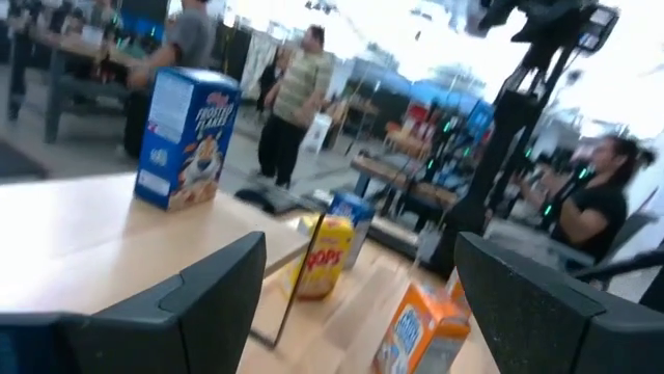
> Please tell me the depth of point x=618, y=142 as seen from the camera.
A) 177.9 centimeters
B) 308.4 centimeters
A
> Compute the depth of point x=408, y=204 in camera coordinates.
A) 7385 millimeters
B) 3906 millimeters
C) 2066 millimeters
C
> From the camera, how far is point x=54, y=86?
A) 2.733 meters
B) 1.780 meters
A
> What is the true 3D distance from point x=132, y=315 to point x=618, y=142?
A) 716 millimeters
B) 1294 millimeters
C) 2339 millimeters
C
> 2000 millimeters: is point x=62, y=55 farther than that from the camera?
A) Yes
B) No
A
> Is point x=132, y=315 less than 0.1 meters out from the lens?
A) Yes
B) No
A
